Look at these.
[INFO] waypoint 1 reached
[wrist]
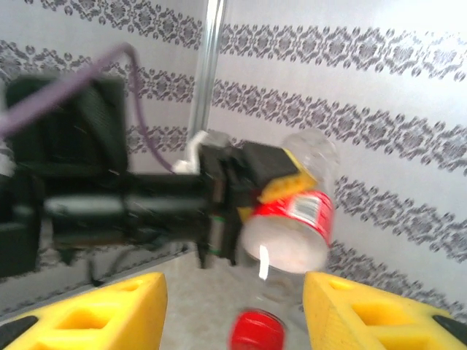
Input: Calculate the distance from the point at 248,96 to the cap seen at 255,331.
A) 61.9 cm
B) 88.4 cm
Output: A
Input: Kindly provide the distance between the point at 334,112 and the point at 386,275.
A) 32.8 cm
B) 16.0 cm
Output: A
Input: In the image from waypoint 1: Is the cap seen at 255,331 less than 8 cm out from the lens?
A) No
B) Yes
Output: A
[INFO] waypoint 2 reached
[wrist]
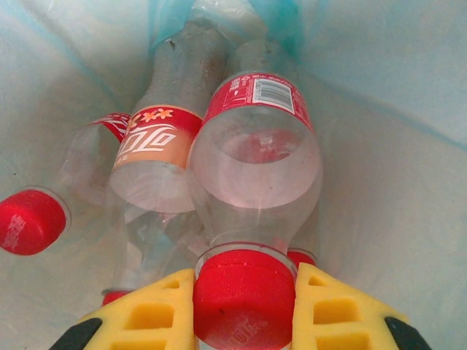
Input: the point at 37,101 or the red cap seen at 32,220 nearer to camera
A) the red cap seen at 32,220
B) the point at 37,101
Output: A
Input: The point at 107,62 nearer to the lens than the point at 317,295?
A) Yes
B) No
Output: B
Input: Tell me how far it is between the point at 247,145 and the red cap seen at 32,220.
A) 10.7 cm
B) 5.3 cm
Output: A
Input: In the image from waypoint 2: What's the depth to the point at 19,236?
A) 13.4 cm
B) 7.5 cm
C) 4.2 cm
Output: A
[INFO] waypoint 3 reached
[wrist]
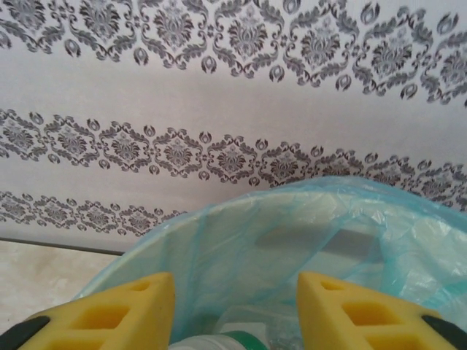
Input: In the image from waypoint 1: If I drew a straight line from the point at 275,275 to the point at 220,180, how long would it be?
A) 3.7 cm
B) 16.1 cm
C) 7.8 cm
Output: C
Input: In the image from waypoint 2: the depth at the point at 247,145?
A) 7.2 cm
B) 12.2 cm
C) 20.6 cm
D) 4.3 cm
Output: B
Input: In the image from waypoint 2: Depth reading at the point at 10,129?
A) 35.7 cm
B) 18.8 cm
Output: B
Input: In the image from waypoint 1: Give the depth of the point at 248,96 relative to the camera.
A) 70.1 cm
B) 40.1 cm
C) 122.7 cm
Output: A
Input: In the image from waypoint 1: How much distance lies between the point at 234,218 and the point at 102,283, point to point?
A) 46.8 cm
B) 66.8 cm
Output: B
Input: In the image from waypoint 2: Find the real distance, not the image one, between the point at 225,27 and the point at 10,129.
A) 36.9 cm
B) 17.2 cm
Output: B
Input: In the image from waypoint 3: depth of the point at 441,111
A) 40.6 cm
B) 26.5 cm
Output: B
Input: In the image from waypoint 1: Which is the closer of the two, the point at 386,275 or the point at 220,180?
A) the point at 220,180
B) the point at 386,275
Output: A
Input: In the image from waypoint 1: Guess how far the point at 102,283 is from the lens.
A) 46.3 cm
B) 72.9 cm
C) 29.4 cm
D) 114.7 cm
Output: B
